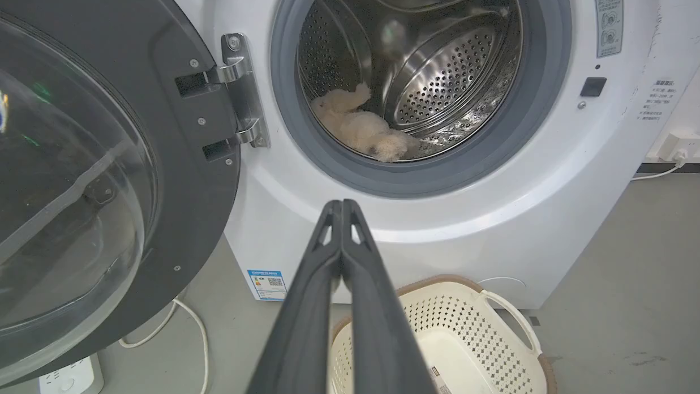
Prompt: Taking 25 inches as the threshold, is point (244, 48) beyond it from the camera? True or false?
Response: False.

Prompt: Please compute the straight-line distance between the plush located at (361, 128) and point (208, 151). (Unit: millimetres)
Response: About 297 millimetres.

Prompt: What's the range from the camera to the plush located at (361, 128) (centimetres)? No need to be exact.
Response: About 55 centimetres.

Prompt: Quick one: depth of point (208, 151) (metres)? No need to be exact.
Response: About 0.34 metres.

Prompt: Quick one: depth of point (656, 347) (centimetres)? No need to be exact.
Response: About 54 centimetres.

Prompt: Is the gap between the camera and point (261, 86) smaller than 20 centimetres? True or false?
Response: False.

